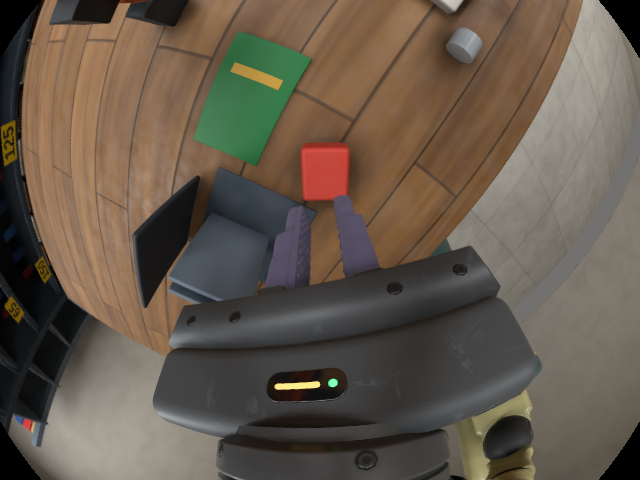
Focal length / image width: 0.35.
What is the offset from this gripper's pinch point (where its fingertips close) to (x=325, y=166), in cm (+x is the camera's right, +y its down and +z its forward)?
(0.4, -5.6, 6.5)

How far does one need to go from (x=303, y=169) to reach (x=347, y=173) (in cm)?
4.6

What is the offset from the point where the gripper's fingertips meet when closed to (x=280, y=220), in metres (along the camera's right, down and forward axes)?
(-0.053, -0.007, 0.136)

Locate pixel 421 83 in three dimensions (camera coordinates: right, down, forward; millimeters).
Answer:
(114, -176, 188)

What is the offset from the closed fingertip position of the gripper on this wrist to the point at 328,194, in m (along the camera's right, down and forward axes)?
(0.008, -0.031, 0.083)

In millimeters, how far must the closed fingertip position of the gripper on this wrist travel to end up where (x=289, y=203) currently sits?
131

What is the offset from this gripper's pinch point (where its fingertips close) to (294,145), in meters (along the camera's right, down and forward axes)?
(-0.030, -0.089, 0.084)

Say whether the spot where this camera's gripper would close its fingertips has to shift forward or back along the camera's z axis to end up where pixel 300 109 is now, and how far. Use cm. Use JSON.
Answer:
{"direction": "forward", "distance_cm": 5.9}

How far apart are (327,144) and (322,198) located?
59 mm

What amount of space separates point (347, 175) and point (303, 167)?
0.152 ft

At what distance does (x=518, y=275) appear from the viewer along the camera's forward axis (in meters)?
1.626

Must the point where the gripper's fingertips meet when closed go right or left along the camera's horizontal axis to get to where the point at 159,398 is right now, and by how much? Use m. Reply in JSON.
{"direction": "left", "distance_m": 0.050}

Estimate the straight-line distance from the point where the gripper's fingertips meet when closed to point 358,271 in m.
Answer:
0.075

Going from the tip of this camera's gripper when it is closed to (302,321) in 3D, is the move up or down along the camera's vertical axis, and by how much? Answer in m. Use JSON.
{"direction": "down", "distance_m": 0.041}

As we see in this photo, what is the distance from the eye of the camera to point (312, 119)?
0.218 meters

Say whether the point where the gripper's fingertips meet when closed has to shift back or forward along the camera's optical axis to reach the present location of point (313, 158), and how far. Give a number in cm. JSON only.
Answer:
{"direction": "forward", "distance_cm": 6.0}

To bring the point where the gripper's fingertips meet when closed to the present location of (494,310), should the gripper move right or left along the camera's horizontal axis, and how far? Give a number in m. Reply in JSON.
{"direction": "right", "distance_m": 0.042}

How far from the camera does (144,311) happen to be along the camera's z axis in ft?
1.463

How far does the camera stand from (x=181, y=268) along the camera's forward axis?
0.191m

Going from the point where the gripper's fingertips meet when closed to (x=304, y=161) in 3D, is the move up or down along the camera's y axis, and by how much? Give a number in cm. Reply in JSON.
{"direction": "up", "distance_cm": 6.1}
